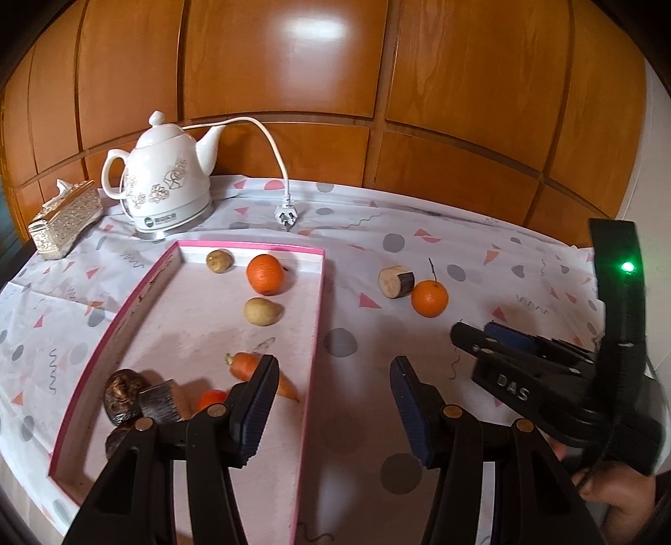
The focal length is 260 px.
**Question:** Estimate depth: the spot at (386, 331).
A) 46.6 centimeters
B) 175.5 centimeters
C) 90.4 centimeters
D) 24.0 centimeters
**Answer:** D

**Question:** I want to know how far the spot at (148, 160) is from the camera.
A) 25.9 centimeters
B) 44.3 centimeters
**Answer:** A

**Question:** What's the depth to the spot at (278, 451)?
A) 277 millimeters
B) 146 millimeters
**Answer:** B

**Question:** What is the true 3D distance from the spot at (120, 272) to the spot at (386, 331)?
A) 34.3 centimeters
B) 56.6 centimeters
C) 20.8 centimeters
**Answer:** A

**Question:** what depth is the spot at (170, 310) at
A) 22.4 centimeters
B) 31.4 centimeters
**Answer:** A

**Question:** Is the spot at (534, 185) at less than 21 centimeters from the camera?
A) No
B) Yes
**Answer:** A

